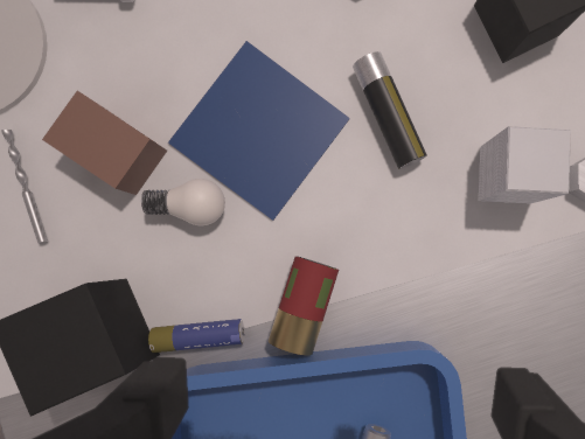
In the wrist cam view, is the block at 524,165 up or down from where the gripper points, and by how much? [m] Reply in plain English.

About 0.041m up.

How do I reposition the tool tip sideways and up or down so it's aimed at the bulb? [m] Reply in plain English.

Shift it 0.084m to the left and 0.021m up.

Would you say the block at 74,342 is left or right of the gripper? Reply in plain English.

I'd say left.

